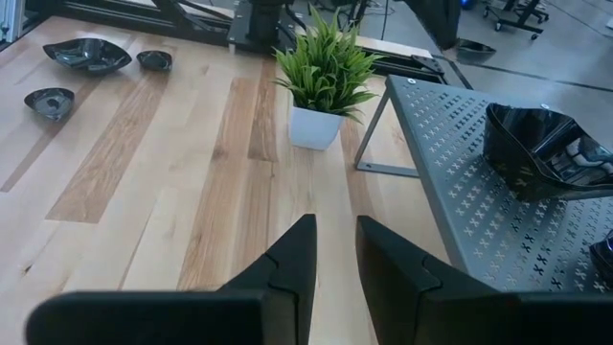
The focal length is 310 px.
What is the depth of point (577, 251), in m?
0.213
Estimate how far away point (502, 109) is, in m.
0.262
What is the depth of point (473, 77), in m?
2.908
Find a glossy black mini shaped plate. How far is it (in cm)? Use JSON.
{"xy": [90, 56], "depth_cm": 46.0}
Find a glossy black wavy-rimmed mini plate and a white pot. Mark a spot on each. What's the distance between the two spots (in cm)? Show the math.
Glossy black wavy-rimmed mini plate: at (154, 58), depth: about 50.5 cm
White pot: at (313, 125), depth: about 40.1 cm
Offset across the image: about 28.6 cm
Depth offset = 50.5 - 40.1 = 10.4 cm
Total distance = sqrt(offset across the image^2 + depth offset^2) = sqrt(28.6^2 + 10.4^2) = 30.4 cm
